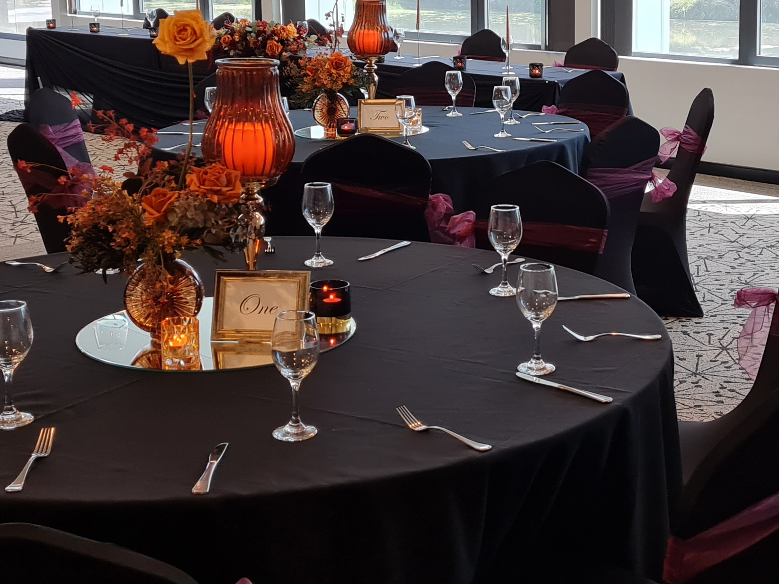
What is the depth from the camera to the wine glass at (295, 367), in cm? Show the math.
Edges: (295, 310), (295, 442)
Real size parallel to the image plane ≈ 21.5 cm
Size in pixels = 442 - 310 = 132 px
Focal length ≈ 1430 px
Distance from the camera = focal length × real size / size in pixels = 1430 × 21.5 / 132 = 232.9 cm
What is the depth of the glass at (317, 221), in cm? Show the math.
Edges: (318, 181), (318, 269)
Real size parallel to the image plane ≈ 21.6 cm
Size in pixels = 269 - 181 = 88 px
Distance from the camera = focal length × real size / size in pixels = 1430 × 21.6 / 88 = 351.0 cm
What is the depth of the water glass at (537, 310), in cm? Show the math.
Edges: (536, 261), (536, 375)
Real size parallel to the image plane ≈ 21.2 cm
Size in pixels = 375 - 261 = 114 px
Distance from the camera = focal length × real size / size in pixels = 1430 × 21.2 / 114 = 265.9 cm
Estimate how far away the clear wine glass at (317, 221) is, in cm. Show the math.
Edges: (317, 181), (317, 269)
Real size parallel to the image plane ≈ 21.6 cm
Size in pixels = 269 - 181 = 88 px
Distance from the camera = focal length × real size / size in pixels = 1430 × 21.6 / 88 = 351.0 cm
